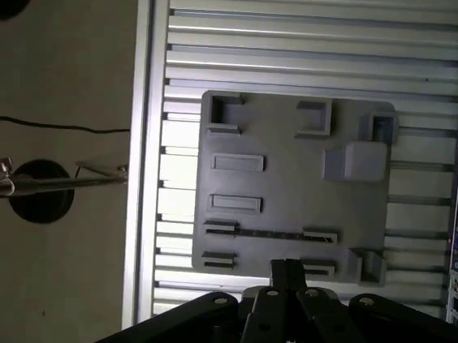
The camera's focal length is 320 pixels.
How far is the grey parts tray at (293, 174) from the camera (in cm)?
36.0
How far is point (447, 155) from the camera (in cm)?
36.3
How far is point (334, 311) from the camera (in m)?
0.100
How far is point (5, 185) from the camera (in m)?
0.442
